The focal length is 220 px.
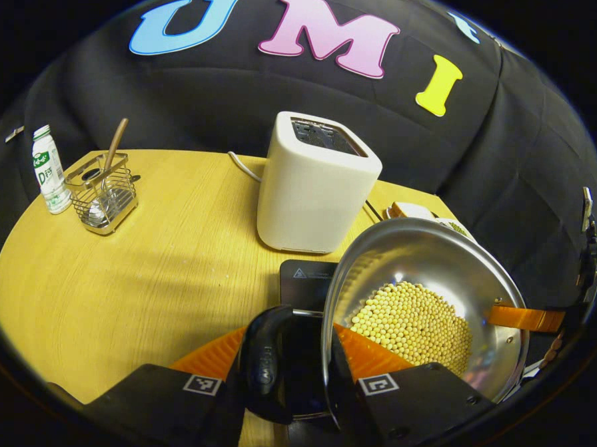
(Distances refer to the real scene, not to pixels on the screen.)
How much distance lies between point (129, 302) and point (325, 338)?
8.97 inches

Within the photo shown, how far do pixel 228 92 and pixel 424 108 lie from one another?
2.059 ft

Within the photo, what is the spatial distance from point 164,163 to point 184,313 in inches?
15.67

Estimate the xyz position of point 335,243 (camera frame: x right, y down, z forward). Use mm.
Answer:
(51, 32, 291)

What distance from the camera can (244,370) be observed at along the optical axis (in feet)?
0.242

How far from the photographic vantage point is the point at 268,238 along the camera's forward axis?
282 millimetres

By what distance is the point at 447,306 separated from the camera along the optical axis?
0.676 feet

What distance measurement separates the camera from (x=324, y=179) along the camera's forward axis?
211mm

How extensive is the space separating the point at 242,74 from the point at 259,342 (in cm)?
63.6

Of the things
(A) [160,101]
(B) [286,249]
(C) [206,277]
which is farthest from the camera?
(A) [160,101]

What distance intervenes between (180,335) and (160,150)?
0.530 m

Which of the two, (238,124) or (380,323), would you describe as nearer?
(380,323)

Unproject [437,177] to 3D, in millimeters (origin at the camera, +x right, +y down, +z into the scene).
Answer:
(610, -232, 774)

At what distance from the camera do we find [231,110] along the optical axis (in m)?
0.495

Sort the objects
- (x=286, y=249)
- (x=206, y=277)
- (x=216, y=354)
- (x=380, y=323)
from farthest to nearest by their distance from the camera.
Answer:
1. (x=286, y=249)
2. (x=206, y=277)
3. (x=380, y=323)
4. (x=216, y=354)

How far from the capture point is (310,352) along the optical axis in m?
0.135

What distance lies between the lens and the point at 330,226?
26.2 centimetres

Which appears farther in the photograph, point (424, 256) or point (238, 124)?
point (238, 124)

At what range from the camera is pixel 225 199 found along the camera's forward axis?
364mm

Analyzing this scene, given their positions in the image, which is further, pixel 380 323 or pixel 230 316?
pixel 230 316

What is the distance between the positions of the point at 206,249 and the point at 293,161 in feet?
0.580

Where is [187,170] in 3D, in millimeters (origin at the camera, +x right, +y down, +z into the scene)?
(-241, -134, 409)

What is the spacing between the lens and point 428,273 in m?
0.222
